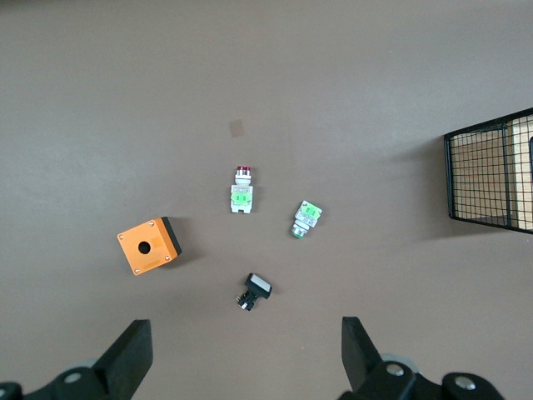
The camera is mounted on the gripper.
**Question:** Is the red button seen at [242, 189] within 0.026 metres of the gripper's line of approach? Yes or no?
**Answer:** No.

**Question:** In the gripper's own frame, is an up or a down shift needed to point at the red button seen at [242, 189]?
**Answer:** Up.

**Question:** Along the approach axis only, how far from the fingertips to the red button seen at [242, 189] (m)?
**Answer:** 0.419 metres.

